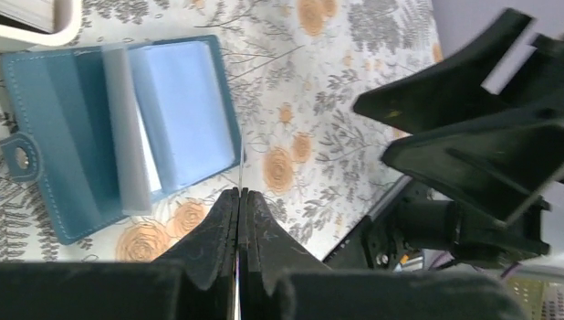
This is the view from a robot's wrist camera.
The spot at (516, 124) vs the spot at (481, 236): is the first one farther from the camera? No.
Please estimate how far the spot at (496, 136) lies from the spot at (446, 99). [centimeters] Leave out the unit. 6.4
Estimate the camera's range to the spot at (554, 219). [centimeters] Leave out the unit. 43.2
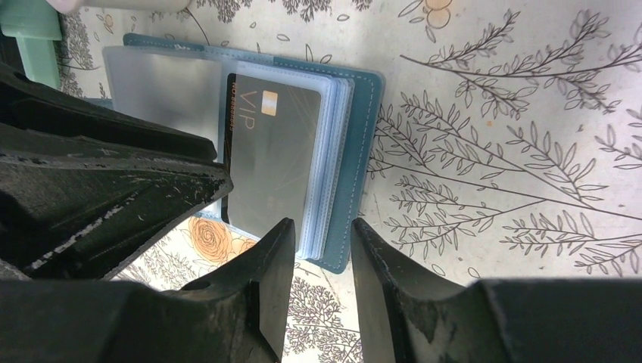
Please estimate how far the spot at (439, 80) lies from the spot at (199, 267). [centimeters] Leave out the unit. 20.4
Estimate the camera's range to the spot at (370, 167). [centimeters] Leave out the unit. 15.8
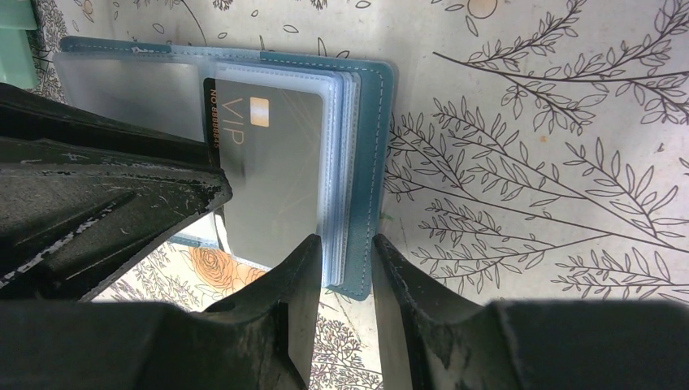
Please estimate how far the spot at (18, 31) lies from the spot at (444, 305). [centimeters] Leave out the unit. 28.9
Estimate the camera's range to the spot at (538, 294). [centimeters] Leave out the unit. 12.8
